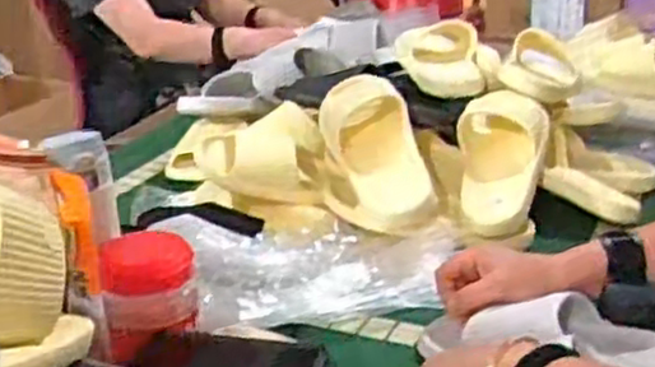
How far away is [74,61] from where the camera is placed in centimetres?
219.0

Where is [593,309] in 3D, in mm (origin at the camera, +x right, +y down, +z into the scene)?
(264, 125, 909)

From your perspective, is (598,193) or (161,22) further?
(161,22)

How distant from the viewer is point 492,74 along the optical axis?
4.337 ft

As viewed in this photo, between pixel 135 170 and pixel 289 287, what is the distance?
53.2 cm

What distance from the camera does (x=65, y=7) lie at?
6.916 ft

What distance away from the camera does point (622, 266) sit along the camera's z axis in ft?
3.010

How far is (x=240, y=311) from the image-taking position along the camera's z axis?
93.9cm

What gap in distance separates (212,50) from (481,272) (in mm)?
1309

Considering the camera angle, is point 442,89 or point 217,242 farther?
point 442,89

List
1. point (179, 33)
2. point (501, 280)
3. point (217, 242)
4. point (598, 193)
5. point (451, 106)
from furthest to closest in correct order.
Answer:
point (179, 33), point (451, 106), point (598, 193), point (217, 242), point (501, 280)

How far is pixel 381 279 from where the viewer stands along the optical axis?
38.75 inches

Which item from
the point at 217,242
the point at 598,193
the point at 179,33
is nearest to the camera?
the point at 217,242

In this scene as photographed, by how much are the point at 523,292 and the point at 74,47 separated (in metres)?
1.532

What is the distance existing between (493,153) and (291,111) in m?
0.308

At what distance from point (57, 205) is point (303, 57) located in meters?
0.741

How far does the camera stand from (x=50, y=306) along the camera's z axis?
610 millimetres

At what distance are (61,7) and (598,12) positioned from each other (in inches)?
50.75

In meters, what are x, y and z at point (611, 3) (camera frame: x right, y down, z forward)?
(0.686, -0.437, 2.212)

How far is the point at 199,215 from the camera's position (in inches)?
40.81

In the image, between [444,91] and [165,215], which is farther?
[444,91]

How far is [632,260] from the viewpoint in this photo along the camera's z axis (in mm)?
911

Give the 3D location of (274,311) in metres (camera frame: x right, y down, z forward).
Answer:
(-0.055, 0.133, 0.943)
